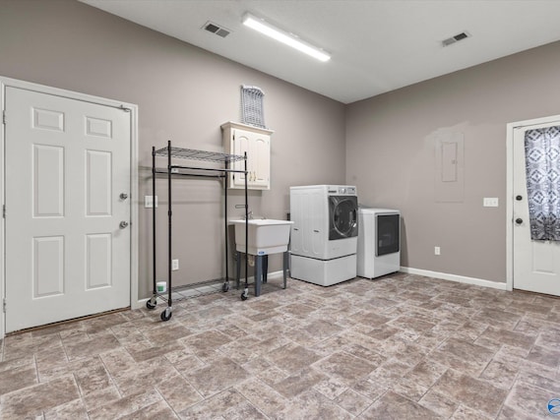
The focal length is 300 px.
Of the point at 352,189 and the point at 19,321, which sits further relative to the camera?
the point at 352,189

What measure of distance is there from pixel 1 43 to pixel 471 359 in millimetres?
4366

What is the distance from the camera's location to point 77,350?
2321 mm

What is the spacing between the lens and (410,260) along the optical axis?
4675mm

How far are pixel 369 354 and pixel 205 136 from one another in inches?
115

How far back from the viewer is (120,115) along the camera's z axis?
10.2 ft

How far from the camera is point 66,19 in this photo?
285 cm

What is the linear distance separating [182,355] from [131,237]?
4.84 feet

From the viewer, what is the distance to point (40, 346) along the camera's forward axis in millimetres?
2395

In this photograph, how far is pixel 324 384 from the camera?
1.86 metres

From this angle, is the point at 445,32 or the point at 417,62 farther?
the point at 417,62

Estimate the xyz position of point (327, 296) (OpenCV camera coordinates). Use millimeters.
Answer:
(564, 1023, 3571)

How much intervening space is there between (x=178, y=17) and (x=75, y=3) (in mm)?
894

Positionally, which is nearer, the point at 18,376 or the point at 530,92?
the point at 18,376

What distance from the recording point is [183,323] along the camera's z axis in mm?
2821

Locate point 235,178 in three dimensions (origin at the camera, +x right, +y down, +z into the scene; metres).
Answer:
(-0.54, -0.39, 3.82)

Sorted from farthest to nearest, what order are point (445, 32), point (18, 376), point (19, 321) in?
point (445, 32)
point (19, 321)
point (18, 376)

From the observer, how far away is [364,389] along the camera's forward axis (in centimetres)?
180

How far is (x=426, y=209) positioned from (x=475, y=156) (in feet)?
3.17

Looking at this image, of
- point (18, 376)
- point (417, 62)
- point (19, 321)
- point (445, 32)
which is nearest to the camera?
point (18, 376)

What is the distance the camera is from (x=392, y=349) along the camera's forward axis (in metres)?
2.26

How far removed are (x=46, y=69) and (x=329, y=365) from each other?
11.1 feet

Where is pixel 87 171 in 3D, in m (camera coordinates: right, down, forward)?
(-1.81, -0.36, 2.94)
